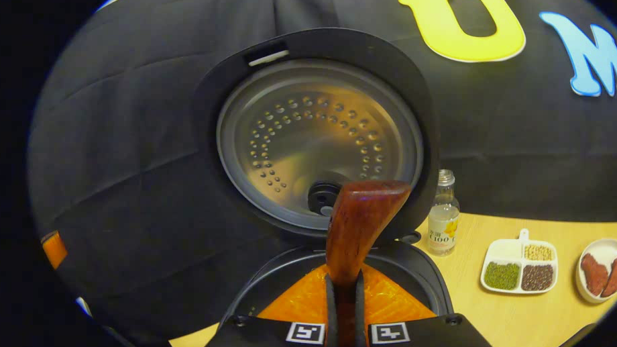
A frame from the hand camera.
- How far does the spot at <234, 47> lie from the point of view of this shot? (in millimetres)
- 760 millimeters
- Is the spot at <455, 129> out past 200 millimeters from the camera? (yes/no)
- yes
- Find the distance between the spot at <455, 129> and the spot at <199, 215>. (in millimetres)
- 899 millimeters
